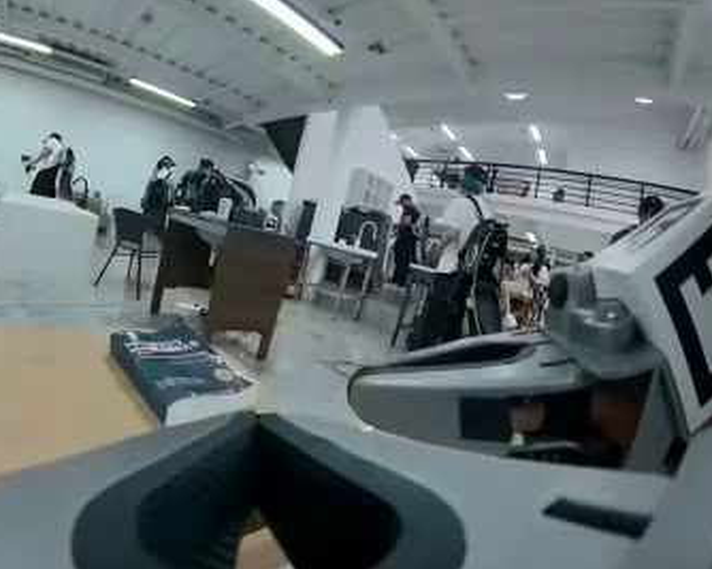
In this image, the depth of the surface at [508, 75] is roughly 2.84m.
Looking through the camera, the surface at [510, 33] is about 2.37m away.
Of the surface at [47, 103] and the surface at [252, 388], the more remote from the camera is the surface at [47, 103].
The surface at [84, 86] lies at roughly 3.03m from the camera.
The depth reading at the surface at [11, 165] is 2.68m.
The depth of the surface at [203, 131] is 4.38m.
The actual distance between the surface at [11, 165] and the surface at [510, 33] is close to 6.32m.
